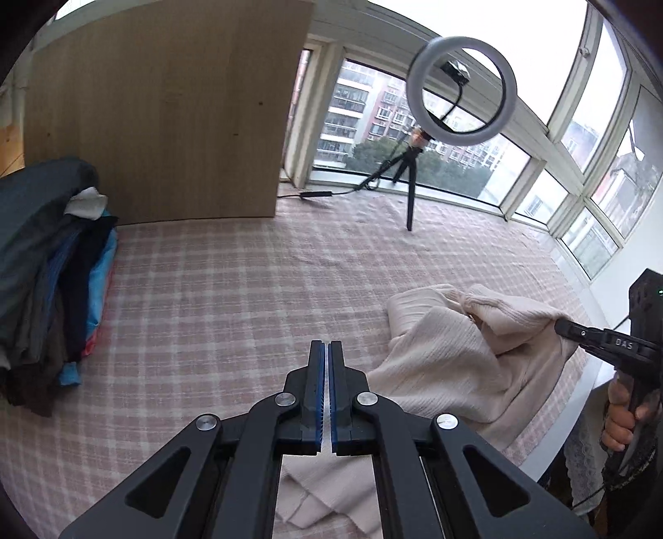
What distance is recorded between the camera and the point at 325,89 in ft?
1.325

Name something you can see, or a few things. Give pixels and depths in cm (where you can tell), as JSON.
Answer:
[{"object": "tripod", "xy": [412, 156], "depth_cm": 48.8}, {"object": "pink plaid bed cover", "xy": [216, 299], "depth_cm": 33.0}, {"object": "wooden board", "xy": [166, 112], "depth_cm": 27.9}, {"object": "cream ribbed sweater", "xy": [448, 353]}]

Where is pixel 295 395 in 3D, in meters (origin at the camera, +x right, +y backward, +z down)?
(-0.011, -0.081, 0.039)

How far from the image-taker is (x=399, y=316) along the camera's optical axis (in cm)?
35.8

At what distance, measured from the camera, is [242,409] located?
250 millimetres

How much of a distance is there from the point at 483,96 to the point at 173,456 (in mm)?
733

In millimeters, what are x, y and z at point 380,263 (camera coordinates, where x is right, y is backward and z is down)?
(99, -463, -32)

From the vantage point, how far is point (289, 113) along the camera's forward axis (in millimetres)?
350

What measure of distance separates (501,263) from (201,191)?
2.532 feet

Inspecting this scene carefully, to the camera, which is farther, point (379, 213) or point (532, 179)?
point (532, 179)

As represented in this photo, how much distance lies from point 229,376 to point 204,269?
171mm

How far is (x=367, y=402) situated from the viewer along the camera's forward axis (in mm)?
73

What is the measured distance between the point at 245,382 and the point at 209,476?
245mm

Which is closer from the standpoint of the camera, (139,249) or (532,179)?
(139,249)

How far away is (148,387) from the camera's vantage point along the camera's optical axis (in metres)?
0.227

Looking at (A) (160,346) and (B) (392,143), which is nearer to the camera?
(A) (160,346)

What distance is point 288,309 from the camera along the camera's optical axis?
1.150 ft

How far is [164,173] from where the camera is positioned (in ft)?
1.129
